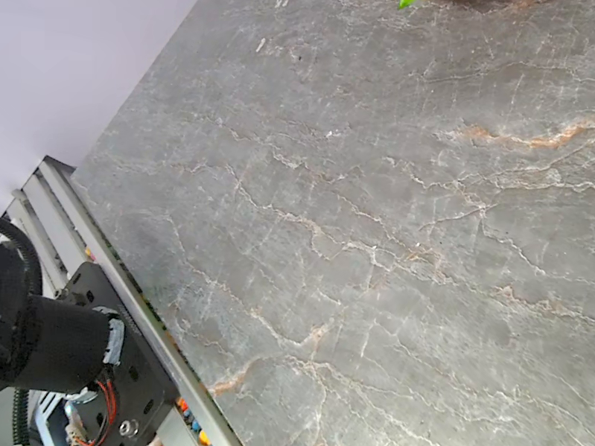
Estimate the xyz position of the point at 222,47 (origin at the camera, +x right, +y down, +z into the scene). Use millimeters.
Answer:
(-70, -173, 576)

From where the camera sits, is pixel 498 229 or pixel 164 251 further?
pixel 164 251

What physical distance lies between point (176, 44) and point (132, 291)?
0.931 feet

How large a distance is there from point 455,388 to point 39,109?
24.18 inches

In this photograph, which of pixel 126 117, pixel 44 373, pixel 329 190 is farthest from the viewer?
pixel 126 117

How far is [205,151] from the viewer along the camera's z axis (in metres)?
0.520

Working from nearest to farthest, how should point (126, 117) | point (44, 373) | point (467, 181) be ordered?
point (467, 181), point (44, 373), point (126, 117)

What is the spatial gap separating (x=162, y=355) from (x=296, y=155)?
17.9 centimetres

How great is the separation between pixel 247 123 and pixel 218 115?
0.048 m

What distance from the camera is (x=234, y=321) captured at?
40.5 centimetres

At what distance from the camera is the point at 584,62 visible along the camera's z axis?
0.280 m

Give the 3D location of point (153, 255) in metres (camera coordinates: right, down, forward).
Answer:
(-0.118, 0.027, 0.507)

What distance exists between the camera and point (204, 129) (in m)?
0.536

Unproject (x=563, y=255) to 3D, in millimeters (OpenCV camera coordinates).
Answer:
(144, 17, 247)

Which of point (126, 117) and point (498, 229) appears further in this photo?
point (126, 117)

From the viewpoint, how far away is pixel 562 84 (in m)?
0.285

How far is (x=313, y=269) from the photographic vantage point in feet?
1.216

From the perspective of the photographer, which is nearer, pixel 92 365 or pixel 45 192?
pixel 92 365

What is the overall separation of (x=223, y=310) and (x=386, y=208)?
152 millimetres

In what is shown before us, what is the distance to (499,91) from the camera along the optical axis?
0.316 m

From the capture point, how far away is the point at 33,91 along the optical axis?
2.285 feet

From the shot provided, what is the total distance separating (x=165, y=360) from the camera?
0.437 metres

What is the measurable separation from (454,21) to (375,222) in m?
0.160
